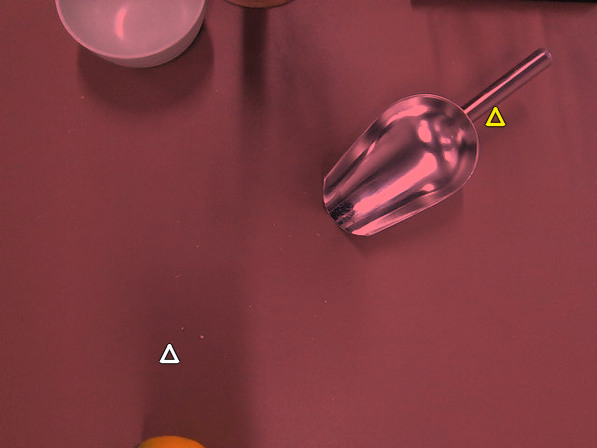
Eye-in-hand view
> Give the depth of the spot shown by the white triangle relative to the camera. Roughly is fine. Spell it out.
Three hundred ninety-three millimetres
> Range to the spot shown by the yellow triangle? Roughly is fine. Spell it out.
Four hundred thirty-three millimetres
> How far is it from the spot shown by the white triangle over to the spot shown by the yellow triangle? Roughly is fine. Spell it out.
Three hundred ninety millimetres
